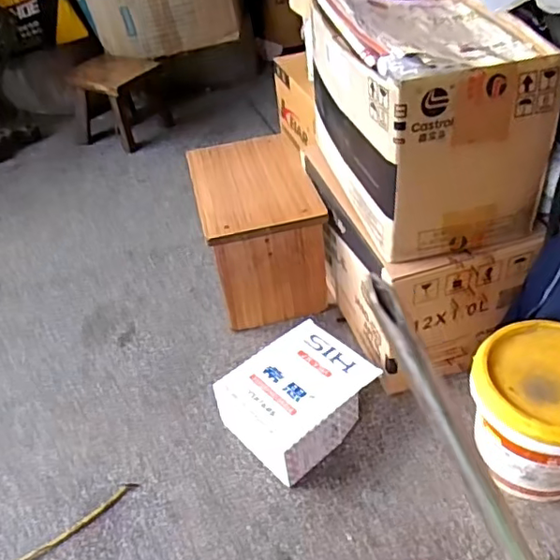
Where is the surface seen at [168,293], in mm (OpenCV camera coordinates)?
(-217, 26, 1137)

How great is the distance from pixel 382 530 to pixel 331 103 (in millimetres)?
585

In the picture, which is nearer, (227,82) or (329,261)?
(329,261)

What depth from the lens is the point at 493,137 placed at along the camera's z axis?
68.1 centimetres

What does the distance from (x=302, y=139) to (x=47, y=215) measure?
2.049 feet

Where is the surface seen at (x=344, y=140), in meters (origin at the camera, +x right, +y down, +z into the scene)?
(0.090, -0.197, 0.825)

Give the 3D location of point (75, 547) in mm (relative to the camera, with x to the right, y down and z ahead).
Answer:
(-268, 351, 768)

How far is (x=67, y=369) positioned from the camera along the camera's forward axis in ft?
3.283

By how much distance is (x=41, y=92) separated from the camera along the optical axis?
1651 mm

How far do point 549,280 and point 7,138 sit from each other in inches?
58.35

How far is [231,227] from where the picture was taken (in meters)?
0.910

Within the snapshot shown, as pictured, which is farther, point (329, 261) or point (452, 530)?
point (329, 261)

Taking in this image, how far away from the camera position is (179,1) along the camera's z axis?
5.036 feet

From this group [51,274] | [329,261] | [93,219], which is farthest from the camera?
[93,219]

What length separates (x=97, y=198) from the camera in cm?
140.4

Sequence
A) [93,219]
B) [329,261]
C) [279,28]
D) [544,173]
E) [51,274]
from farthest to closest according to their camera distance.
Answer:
[279,28]
[93,219]
[51,274]
[329,261]
[544,173]

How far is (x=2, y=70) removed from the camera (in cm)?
158.7

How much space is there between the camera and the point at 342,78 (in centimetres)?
76.5

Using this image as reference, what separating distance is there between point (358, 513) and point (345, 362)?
202mm

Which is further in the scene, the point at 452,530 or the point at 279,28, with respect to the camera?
the point at 279,28

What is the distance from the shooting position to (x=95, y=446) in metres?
0.884

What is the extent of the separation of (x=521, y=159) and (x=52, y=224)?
3.383 ft

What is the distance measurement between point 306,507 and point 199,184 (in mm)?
550
